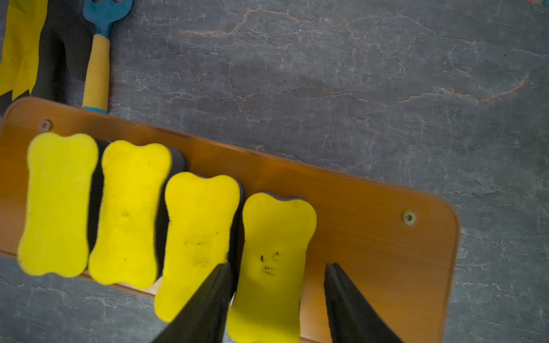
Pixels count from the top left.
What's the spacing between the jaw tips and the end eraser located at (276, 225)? Around 23 millimetres to the end eraser located at (276, 225).
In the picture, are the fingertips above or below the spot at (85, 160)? The fingertips appear below the spot at (85, 160) in the picture.
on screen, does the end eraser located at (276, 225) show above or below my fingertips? The end eraser located at (276, 225) appears above the fingertips in the picture.
